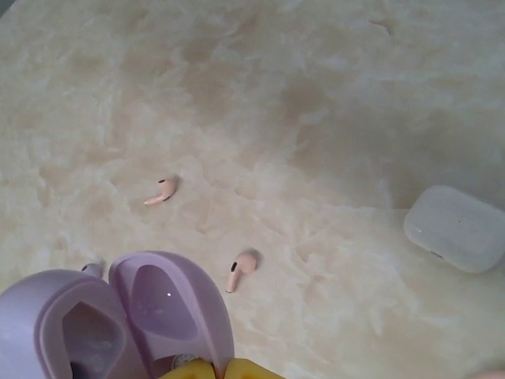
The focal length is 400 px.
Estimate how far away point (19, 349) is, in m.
0.071
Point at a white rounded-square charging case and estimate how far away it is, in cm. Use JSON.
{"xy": [459, 228], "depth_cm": 24.8}
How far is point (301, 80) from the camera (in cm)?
35.4
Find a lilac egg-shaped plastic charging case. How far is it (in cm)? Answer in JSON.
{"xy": [63, 339], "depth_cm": 7.2}
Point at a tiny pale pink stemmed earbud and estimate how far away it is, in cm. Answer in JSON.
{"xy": [240, 268], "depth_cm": 29.9}
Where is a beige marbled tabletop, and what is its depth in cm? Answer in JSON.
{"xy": [350, 97], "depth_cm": 33.1}
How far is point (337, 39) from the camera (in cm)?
35.7
